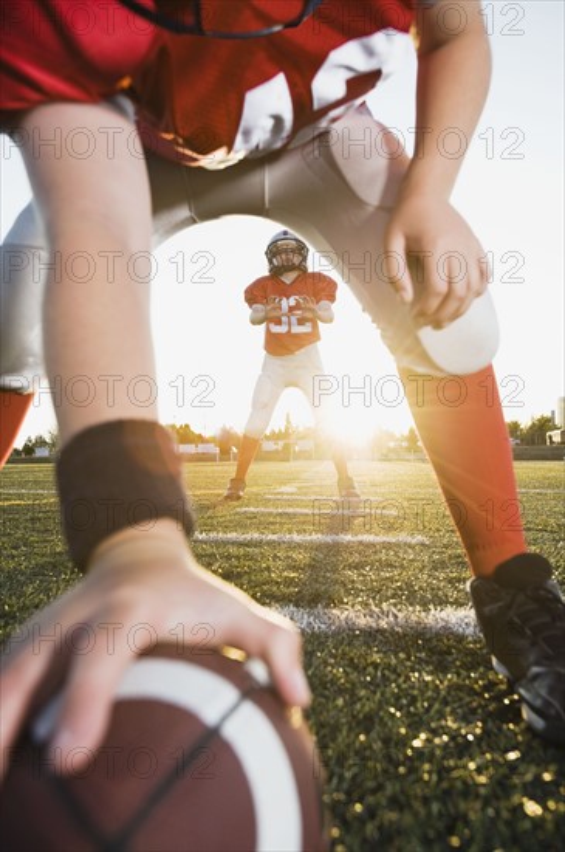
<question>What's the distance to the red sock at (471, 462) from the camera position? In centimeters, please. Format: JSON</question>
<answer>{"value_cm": 147.2}</answer>
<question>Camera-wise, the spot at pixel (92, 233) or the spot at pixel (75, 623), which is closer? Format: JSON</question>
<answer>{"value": "spot at pixel (75, 623)"}</answer>
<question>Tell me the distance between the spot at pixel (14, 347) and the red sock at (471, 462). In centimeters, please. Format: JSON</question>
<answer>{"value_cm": 68.2}</answer>
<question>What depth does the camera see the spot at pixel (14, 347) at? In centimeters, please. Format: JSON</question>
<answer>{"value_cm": 133.5}</answer>
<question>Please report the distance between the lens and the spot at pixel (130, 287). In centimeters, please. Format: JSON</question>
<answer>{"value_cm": 94.5}</answer>
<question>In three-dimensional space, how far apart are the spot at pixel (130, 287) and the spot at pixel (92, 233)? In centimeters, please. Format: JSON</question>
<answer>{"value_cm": 6.5}</answer>
